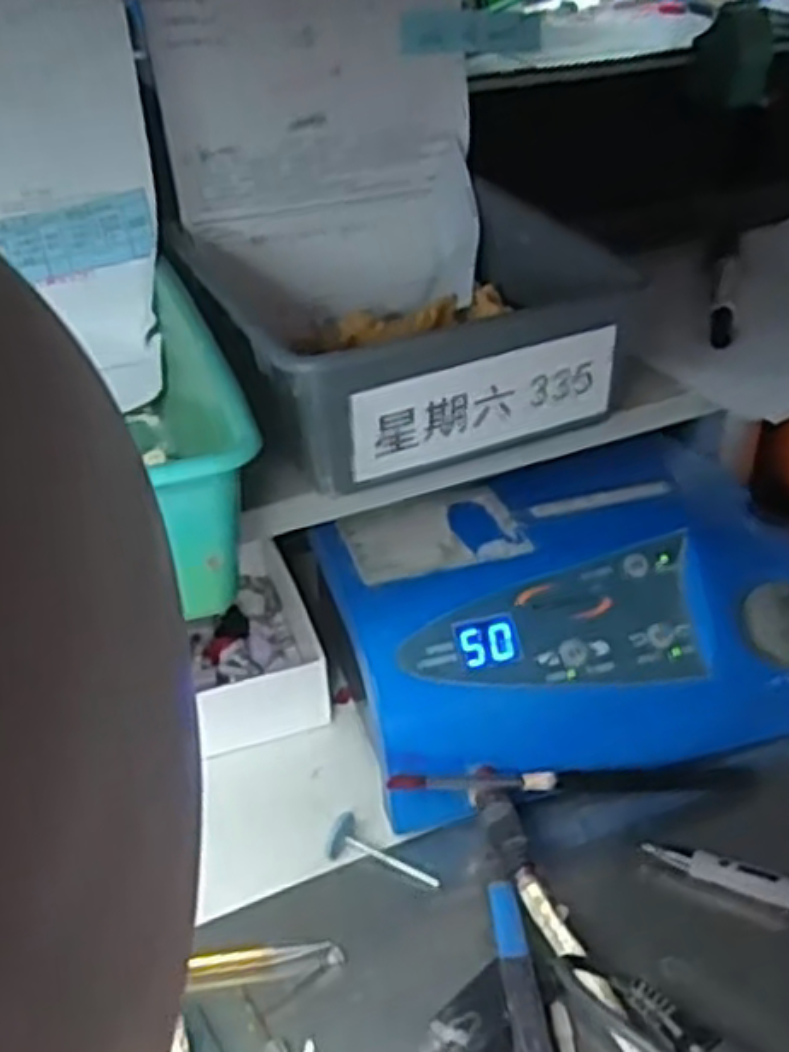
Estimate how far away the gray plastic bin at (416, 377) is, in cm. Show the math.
Endpoints: (236, 351), (637, 297)
True span: about 17.5 cm
Span in pixels = sqrt((637 - 236)^2 + (351 - 297)^2) = 405 px
Focal length: about 1100 px
Depth = focal length * true span / span in pixels = 1100 * 17.5 / 405 = 47.5 cm
